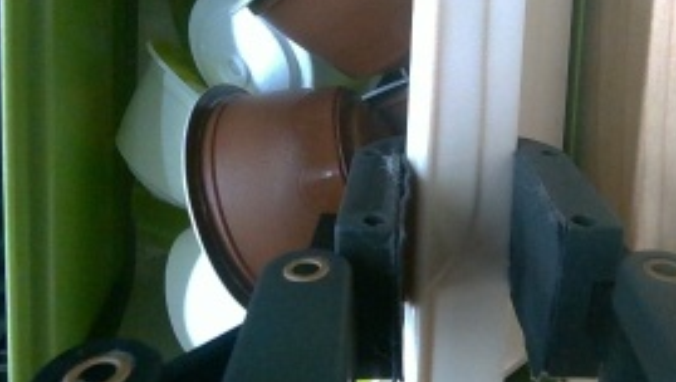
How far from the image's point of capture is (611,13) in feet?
0.416

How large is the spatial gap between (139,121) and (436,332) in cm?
9.1

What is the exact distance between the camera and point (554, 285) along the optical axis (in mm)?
70

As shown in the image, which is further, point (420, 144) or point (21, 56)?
point (21, 56)

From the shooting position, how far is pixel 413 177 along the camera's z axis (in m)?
0.082

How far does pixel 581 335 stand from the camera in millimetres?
73

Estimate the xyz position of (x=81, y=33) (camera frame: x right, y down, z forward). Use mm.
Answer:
(-58, -36, 130)

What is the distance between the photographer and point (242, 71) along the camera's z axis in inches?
4.75

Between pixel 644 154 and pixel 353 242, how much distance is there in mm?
85

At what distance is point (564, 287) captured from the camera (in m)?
0.070

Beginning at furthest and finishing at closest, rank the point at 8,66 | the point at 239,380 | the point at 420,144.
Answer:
the point at 8,66 > the point at 420,144 > the point at 239,380

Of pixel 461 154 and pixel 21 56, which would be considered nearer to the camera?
pixel 461 154

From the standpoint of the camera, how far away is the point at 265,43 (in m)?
0.115

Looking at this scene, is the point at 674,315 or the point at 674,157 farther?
the point at 674,157

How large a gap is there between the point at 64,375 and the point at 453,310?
2.00 inches

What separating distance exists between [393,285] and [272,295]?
0.054 ft

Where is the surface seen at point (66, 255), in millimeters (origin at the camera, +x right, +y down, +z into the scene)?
(-57, 13, 125)

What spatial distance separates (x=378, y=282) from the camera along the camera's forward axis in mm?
73

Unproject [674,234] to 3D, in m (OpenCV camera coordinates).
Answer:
(0.074, 0.010, 0.112)

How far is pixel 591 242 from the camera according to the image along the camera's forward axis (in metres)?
0.068

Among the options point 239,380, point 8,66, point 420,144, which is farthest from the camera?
point 8,66

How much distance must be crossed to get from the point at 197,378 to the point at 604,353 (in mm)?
53
